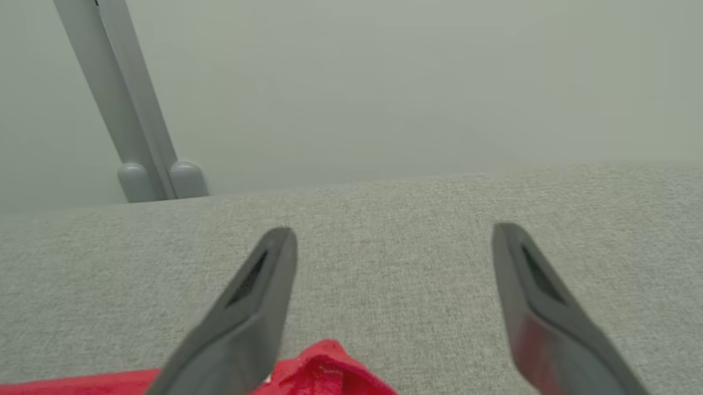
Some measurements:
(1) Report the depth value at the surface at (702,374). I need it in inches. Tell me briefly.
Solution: The surface at (702,374) is at a depth of 7.6 in.
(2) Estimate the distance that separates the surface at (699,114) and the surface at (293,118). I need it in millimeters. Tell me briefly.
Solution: The surface at (699,114) and the surface at (293,118) sit about 554 mm from each other.
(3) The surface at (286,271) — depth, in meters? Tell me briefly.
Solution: Seen from the camera, the surface at (286,271) lies at a depth of 0.101 m.
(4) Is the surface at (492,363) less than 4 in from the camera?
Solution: no
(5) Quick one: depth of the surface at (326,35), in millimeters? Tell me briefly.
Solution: The camera sees the surface at (326,35) at a depth of 571 mm.
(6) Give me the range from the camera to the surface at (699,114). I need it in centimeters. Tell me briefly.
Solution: In camera coordinates, the surface at (699,114) has a depth of 64.9 cm.
